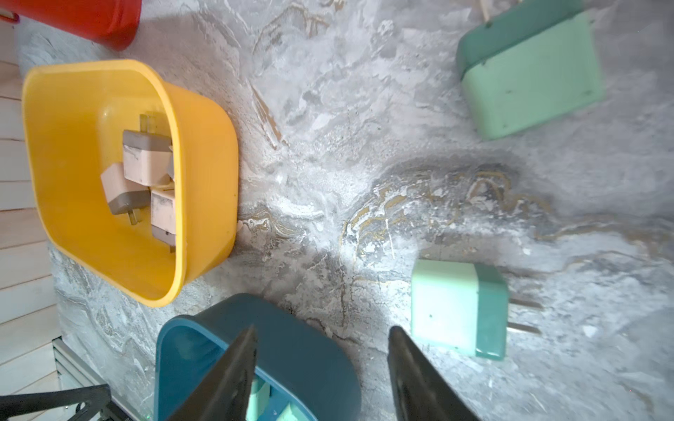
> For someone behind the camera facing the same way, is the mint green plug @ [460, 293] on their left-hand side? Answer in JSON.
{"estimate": "no"}
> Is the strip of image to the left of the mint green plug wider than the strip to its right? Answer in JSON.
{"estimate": "yes"}
